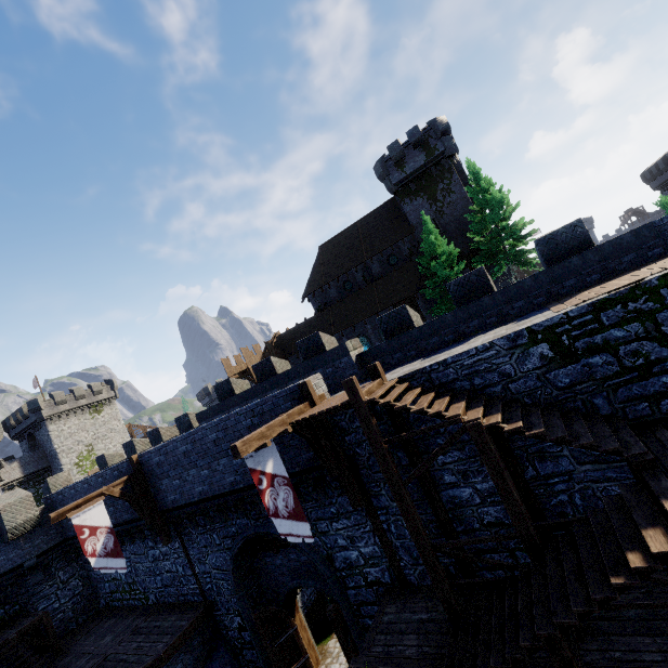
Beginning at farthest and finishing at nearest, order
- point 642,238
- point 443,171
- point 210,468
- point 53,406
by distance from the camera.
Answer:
1. point 53,406
2. point 443,171
3. point 210,468
4. point 642,238

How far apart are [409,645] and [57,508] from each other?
20.2 metres

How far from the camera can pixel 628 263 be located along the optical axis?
988 cm

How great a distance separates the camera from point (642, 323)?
721 centimetres

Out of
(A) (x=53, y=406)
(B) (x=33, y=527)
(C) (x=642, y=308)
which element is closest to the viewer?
(C) (x=642, y=308)

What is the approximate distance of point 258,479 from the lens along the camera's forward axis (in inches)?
324

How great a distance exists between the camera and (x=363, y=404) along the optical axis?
27.4ft

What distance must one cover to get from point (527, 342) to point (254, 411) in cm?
847

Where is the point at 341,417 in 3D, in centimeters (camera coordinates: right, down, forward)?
(24, 259, 1079)

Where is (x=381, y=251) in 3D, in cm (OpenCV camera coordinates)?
(518, -897, 3763)

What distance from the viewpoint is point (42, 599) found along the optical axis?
18.1 m

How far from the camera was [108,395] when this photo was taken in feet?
182

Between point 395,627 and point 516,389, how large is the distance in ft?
23.4

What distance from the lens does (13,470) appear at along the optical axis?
4541 cm

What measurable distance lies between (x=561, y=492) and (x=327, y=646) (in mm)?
13298

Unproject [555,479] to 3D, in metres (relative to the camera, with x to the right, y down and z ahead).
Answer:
(5.33, 3.48, 8.33)

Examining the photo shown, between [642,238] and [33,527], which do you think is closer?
[642,238]

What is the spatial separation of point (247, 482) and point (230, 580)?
17.5 ft

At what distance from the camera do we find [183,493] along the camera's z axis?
46.3 feet

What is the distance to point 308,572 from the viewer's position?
1360 cm

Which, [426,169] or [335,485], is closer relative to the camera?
[335,485]

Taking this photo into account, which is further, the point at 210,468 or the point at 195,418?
the point at 195,418

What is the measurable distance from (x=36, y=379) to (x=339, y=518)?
5891cm
